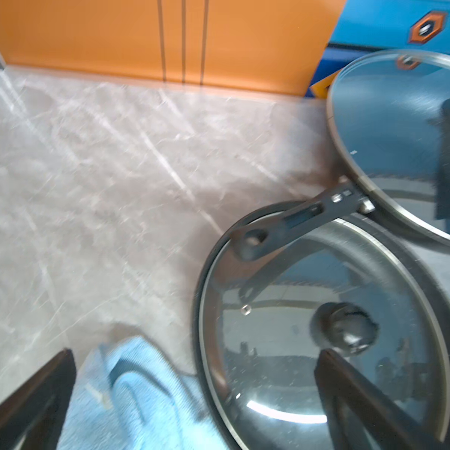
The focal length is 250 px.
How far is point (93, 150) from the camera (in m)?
0.392
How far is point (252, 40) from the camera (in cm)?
42.0
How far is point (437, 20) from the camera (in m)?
0.374
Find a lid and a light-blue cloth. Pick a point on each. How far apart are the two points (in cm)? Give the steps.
Lid: at (269, 300), depth ≈ 29.8 cm
Light-blue cloth: at (136, 407), depth ≈ 24.4 cm
Gap in the image plane ≈ 16.5 cm
Depth gap = 29.8 − 24.4 = 5.4 cm
Total distance = √(gap in the image plane² + depth gap²) = √(16.5² + 5.4²) = 17.4 cm
